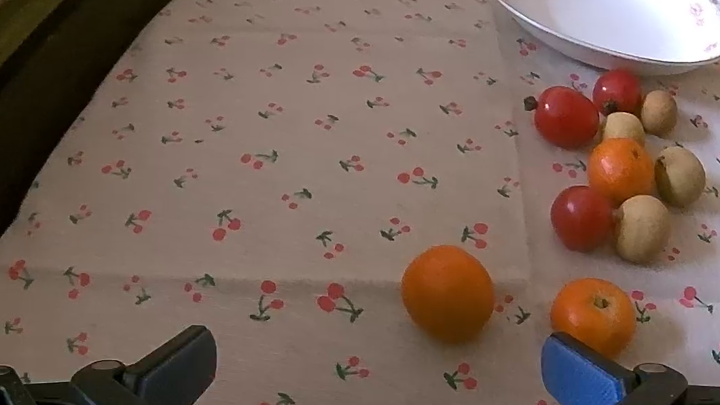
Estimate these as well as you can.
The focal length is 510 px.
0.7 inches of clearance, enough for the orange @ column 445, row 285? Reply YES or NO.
NO
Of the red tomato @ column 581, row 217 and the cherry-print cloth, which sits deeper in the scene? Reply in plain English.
Looking at the red tomato @ column 581, row 217 and the cherry-print cloth, the one further back is the cherry-print cloth.
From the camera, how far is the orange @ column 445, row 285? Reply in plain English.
The orange @ column 445, row 285 lies at roughly 7 inches from the camera.
